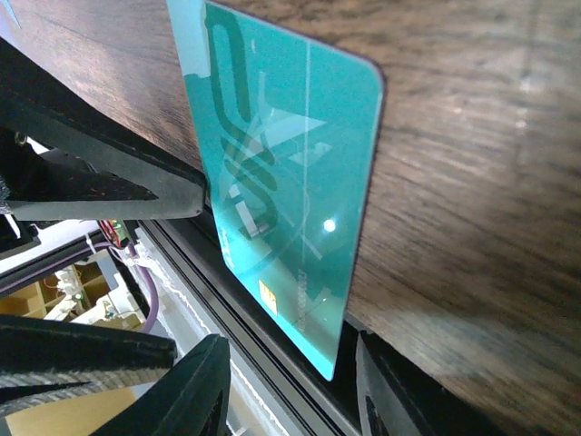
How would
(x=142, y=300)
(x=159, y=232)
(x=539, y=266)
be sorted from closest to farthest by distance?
(x=539, y=266), (x=159, y=232), (x=142, y=300)

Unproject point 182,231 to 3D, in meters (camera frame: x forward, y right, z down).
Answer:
(0.166, -0.050, 0.006)

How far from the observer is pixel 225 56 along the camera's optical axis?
61 millimetres

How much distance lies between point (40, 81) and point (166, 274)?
0.195 metres

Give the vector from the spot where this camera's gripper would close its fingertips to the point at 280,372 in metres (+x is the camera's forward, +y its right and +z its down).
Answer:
(0.032, -0.004, 0.021)

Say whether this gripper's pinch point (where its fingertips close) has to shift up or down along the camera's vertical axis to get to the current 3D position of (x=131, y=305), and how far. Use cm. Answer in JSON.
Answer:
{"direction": "down", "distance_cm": 27.8}

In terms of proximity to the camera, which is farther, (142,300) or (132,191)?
(142,300)

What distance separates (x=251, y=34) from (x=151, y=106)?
0.071 metres

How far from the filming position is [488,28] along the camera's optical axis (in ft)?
0.091

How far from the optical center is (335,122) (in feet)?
0.153

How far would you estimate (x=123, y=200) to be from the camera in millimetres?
103

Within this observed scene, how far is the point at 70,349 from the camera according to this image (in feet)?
0.203

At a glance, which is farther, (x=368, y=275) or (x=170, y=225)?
(x=170, y=225)

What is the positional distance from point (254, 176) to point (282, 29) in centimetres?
3.3

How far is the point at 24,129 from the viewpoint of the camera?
0.082 meters

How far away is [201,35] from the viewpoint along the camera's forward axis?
2.54 inches

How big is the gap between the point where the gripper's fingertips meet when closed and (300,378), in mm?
22

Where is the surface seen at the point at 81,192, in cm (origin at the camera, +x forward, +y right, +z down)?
(10.7, -6.3, -0.8)

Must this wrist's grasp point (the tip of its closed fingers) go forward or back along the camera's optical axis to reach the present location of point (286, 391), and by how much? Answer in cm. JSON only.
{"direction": "forward", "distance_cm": 3.7}

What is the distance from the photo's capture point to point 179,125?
0.325 feet

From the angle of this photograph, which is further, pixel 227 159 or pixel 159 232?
pixel 159 232

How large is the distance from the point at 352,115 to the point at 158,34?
0.060 m

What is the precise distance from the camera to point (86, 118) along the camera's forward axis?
8.4 centimetres

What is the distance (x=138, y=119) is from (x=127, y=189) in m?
0.041

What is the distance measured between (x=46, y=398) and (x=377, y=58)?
0.092m

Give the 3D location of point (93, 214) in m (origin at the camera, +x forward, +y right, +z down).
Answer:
(0.110, -0.061, -0.001)

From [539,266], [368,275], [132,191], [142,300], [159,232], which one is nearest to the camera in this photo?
[539,266]
